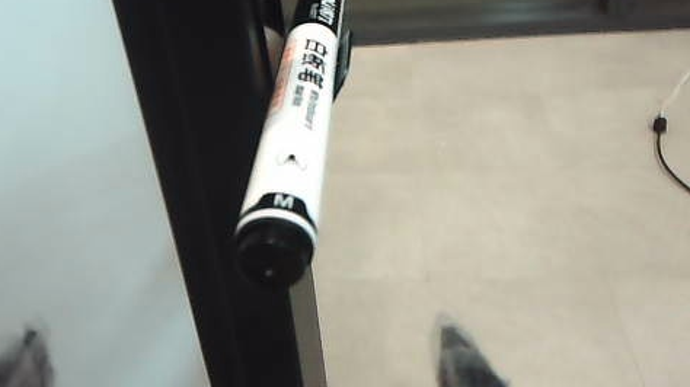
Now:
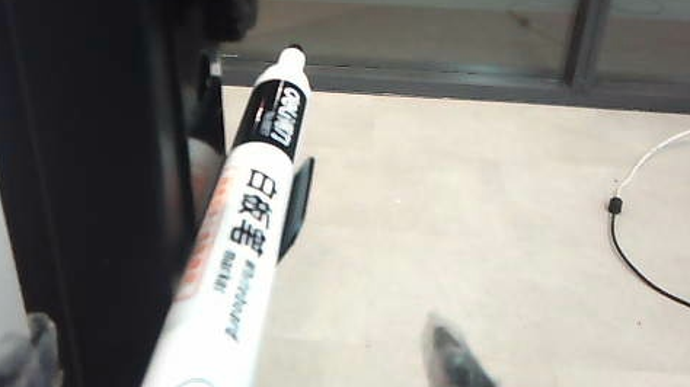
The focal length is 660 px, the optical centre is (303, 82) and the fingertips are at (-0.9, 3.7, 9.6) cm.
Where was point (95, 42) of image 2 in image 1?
out of view
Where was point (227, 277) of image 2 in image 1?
[300, 98]
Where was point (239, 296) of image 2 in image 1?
[310, 108]
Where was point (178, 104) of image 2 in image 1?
out of view
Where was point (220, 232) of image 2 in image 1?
[291, 75]
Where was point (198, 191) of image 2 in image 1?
[271, 57]
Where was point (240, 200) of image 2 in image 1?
[302, 57]
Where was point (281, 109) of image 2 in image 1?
[323, 1]
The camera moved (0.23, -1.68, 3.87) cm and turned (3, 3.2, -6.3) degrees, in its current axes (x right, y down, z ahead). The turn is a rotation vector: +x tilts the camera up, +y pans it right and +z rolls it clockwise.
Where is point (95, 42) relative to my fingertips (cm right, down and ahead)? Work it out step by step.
Match in image 1: out of view, so can't triangulate
Depth ≈ 9.0 cm
Right of the camera = (x - centre x) × depth / focal length = (95 - 303) × 9.0 / 660 = -2.8 cm
Down from the camera = (y - centre y) × depth / focal length = (42 - 82) × 9.0 / 660 = -0.5 cm
From the fingertips = (right, down, depth) - fingertips = (-2.8, -0.5, 9.0) - (-0.9, 3.7, 9.6) = (-1.9, -4.2, -0.6) cm
Between the fingers? no
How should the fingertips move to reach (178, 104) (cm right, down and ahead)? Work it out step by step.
Match in image 1: out of view, so can't triangulate
Depth ≈ 9.9 cm
Right of the camera = (x - centre x) × depth / focal length = (178 - 303) × 9.9 / 660 = -1.9 cm
Down from the camera = (y - centre y) × depth / focal length = (104 - 82) × 9.9 / 660 = 0.3 cm
From the fingertips = (right, down, depth) - fingertips = (-1.9, 0.3, 9.9) - (-0.9, 3.7, 9.6) = (-1.0, -3.4, 0.3) cm
Between the fingers? no
